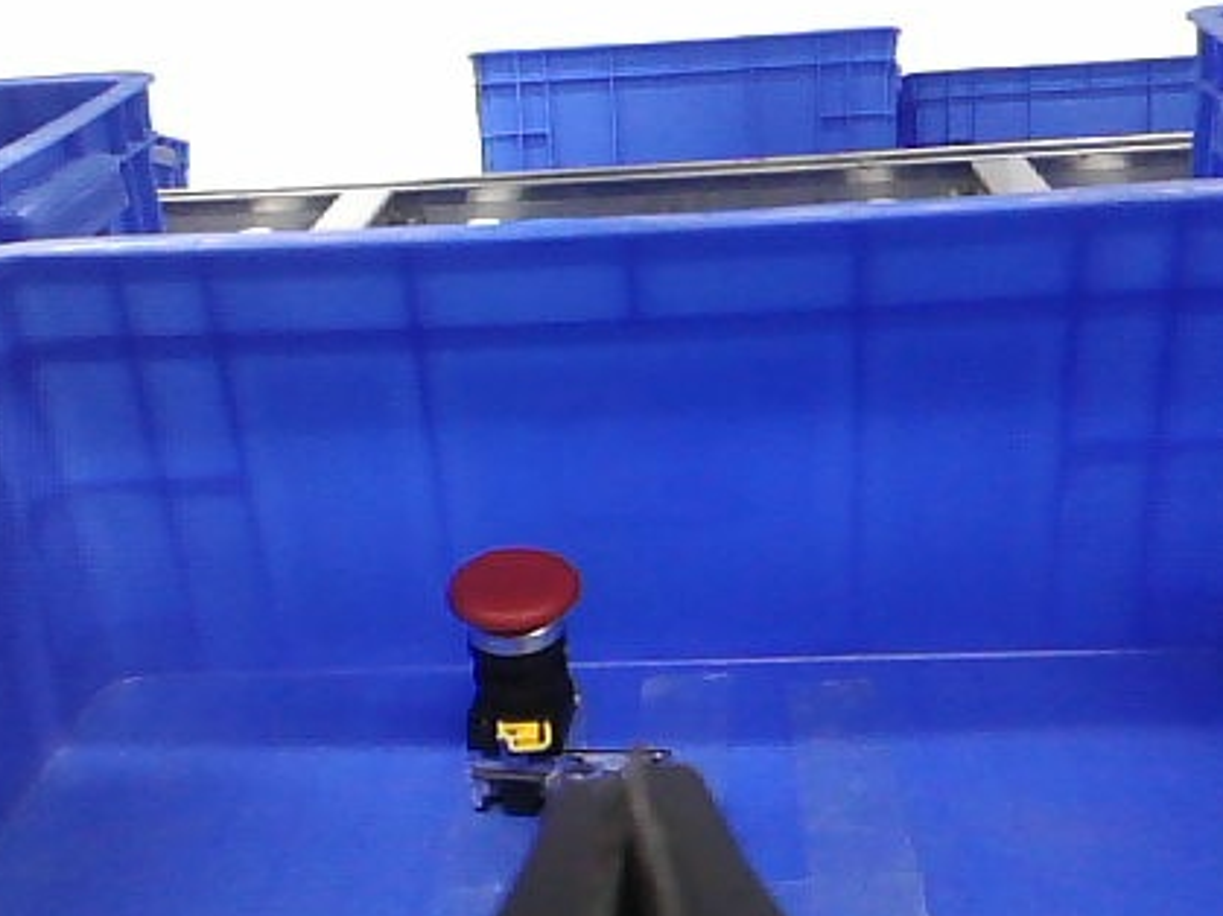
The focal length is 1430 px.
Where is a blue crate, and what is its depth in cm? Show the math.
Pixel: (815, 91)
Endpoints: (480, 114), (896, 87)
Size in pixels = √((896 - 480)² + (114 - 87)²) = 417 px
Physical size ≈ 42.4 cm
Depth = focal length × physical size / size in pixels = 1430 × 42.4 / 417 = 145.4 cm
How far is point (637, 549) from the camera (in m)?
0.49
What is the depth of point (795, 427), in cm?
46.2
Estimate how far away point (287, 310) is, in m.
0.46
